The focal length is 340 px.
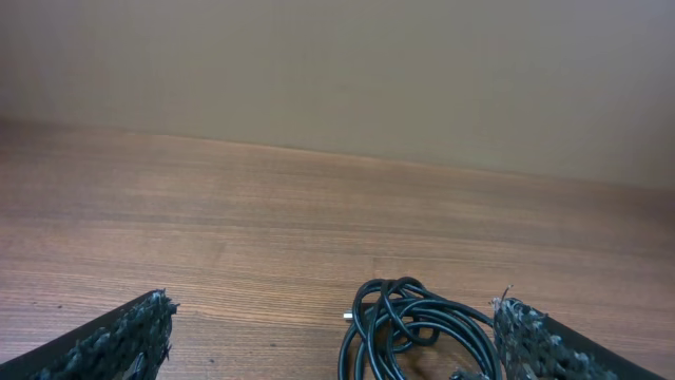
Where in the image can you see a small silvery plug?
(347, 316)

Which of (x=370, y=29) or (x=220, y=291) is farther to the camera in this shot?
(x=370, y=29)

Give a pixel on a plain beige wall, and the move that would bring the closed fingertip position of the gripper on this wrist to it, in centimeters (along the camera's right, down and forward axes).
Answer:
(338, 74), offset (0.1, -22.7, 47.2)

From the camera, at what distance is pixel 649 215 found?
22.62 inches

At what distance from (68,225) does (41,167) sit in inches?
6.31

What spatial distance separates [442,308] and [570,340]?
8.77 inches

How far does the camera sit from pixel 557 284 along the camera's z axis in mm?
387

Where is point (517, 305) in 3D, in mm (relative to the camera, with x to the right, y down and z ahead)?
(46, 30, 88)

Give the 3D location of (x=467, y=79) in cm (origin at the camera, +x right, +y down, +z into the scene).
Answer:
(21.8, -18.7, 57.3)

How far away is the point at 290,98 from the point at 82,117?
367 mm

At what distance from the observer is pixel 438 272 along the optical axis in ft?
1.242

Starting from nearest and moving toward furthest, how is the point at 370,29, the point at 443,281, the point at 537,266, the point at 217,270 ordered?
the point at 217,270 < the point at 443,281 < the point at 537,266 < the point at 370,29

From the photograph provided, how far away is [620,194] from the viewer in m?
0.634

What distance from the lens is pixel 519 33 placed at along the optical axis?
21.14 inches

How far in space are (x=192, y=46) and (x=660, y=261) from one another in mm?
747

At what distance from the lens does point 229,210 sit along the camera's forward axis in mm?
432

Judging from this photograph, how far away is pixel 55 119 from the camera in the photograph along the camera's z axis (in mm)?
594

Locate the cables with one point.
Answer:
(413, 329)

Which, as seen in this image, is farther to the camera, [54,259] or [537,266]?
[537,266]

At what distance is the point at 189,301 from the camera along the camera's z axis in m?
0.303
